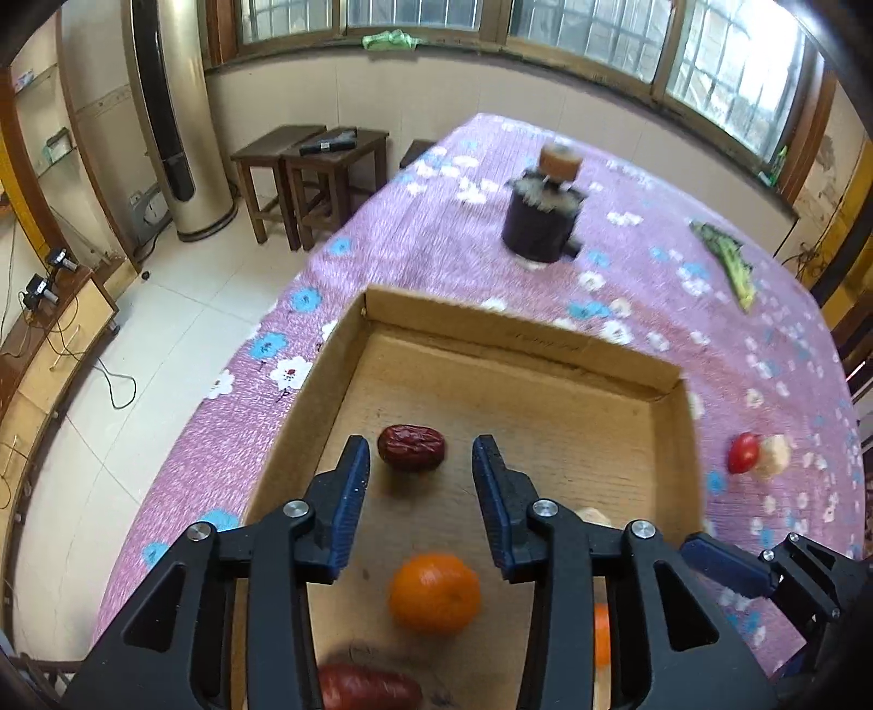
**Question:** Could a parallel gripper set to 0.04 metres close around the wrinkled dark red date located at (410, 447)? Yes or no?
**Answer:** Yes.

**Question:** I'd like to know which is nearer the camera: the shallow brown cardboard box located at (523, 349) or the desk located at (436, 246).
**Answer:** The shallow brown cardboard box.

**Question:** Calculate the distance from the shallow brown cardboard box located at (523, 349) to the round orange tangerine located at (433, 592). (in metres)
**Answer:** 0.133 metres.

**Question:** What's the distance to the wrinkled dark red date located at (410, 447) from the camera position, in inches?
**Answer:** 5.8 inches.

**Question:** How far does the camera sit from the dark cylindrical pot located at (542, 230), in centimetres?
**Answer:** 23.4 centimetres.

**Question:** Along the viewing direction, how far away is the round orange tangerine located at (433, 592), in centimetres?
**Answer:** 10.0 centimetres.

